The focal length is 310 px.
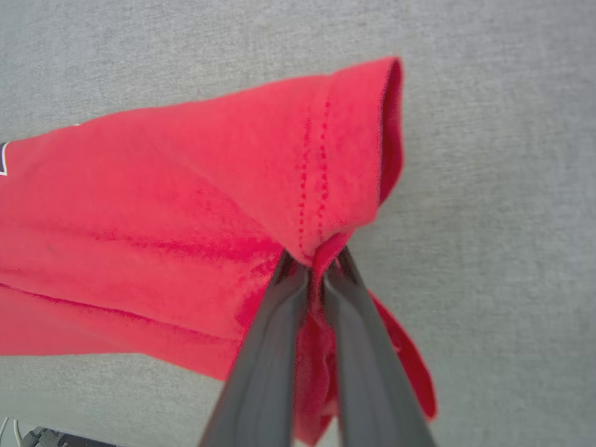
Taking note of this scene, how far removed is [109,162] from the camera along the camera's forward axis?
0.534 ft

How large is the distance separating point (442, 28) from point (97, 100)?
7.60 inches

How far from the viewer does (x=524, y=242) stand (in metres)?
0.124

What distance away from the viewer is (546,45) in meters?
0.123

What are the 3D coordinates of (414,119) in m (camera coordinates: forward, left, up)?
(0.136, -0.053, 0.048)

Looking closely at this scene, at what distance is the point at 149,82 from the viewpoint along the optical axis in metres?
0.173

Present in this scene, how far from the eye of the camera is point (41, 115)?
196 millimetres

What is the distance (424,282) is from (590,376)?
7.7cm

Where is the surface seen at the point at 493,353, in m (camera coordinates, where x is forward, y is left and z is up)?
(0.128, -0.085, -0.057)

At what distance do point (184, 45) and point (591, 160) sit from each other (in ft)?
0.676

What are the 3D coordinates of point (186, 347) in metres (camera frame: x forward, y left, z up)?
(0.169, 0.061, -0.068)

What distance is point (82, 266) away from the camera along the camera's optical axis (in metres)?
0.180

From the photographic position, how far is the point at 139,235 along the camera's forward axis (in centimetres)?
16.7

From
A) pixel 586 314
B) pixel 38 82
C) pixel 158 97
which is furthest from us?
pixel 38 82

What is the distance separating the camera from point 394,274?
13.8 centimetres

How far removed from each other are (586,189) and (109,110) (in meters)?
0.244

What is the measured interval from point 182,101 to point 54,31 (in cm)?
12.4

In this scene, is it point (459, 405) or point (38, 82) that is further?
point (38, 82)

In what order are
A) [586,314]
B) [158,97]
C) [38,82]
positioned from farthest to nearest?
1. [38,82]
2. [158,97]
3. [586,314]

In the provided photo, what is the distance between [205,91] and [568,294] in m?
0.196

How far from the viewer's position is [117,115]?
16.2 cm

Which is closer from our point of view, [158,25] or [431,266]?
[431,266]

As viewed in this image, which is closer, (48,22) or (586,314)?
(586,314)
